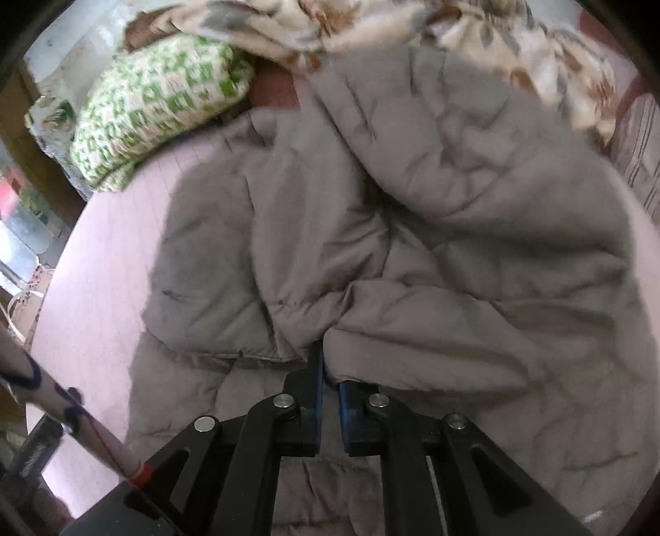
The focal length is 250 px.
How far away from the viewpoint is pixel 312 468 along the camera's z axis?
0.109 metres

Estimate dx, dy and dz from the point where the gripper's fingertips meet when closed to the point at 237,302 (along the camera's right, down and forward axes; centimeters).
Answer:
(-4.9, -2.7, 0.2)

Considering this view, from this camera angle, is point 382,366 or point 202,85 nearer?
point 382,366

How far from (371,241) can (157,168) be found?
0.480 meters

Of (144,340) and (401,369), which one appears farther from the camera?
(144,340)

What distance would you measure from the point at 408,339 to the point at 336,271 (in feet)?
0.142

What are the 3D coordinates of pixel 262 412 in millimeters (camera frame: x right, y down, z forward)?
(-19, 39, 69)

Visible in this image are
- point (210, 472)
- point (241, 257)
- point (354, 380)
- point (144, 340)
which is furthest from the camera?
point (144, 340)

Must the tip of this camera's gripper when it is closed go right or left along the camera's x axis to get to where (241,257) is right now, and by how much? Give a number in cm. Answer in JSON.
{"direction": "left", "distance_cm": 5.0}

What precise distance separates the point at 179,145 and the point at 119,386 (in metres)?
0.452

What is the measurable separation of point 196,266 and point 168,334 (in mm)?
45

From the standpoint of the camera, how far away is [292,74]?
30.5 cm

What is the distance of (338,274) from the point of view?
0.115 m

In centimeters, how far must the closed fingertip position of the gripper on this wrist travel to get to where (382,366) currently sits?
4.0

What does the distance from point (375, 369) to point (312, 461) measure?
0.225 feet

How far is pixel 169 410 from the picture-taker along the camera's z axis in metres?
0.134

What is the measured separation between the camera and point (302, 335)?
0.376 feet

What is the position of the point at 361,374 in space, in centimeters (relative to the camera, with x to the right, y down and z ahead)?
(1.4, 3.4, 9.3)

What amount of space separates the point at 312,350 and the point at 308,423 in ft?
0.141

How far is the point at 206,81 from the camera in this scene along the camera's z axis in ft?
0.805

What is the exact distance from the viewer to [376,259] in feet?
0.383

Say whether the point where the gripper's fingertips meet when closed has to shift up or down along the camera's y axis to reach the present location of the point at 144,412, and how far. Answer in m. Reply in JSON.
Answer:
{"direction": "down", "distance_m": 0.057}

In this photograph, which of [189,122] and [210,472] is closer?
[210,472]

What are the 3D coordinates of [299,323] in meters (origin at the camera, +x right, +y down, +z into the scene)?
(-0.012, 0.018, 0.115)

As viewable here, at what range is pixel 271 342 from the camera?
129 mm

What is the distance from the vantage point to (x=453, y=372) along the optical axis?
3.69 inches

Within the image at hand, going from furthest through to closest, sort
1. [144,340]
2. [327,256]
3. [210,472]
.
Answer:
[144,340]
[327,256]
[210,472]
